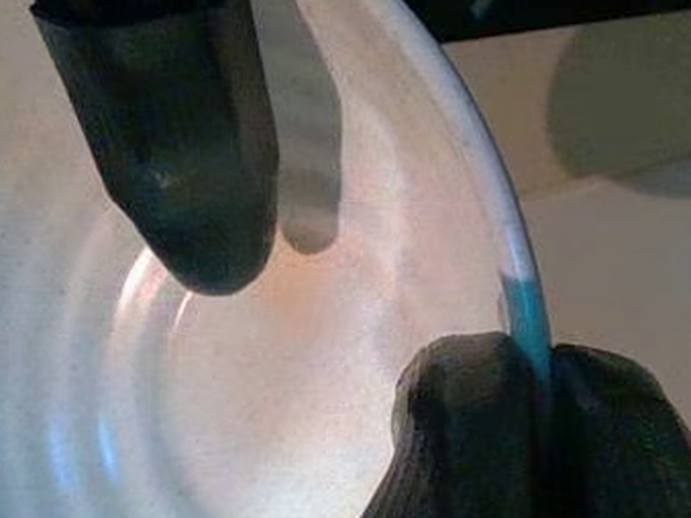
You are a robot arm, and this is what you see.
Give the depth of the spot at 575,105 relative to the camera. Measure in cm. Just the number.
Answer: 47.7
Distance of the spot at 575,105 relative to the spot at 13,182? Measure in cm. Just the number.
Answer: 37.1
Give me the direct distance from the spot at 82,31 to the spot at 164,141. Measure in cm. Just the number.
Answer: 1.9
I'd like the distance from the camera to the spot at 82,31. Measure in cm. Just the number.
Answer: 11.8
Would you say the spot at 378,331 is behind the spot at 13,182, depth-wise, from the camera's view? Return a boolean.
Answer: False
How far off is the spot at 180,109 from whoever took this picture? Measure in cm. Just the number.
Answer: 12.6
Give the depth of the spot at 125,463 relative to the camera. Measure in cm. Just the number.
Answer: 17.5
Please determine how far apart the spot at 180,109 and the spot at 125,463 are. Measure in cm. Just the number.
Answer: 8.3
